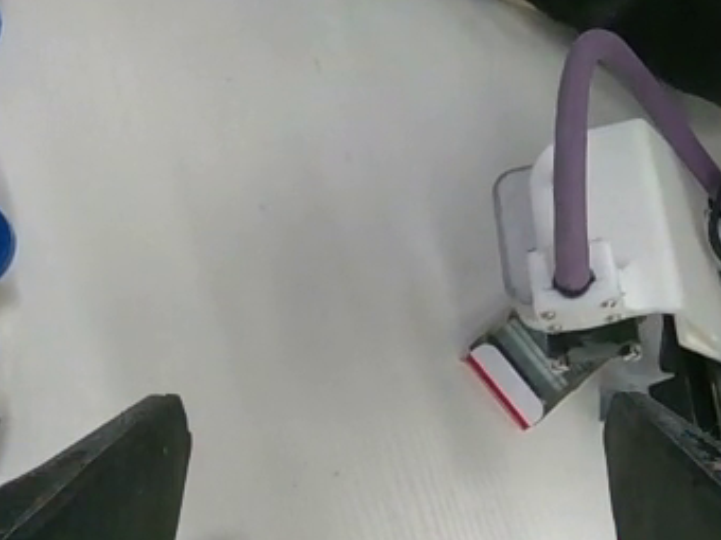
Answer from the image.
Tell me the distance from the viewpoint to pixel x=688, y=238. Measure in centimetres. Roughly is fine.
24 cm.
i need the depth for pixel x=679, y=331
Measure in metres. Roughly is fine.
It's 0.23 m away.
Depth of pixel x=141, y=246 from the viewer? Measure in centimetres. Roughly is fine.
It's about 36 cm away.
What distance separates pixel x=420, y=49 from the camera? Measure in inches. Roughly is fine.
It's roughly 16 in from the lens.
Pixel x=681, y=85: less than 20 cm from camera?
no
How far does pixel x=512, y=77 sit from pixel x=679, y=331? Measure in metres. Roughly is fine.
I get 0.21 m.
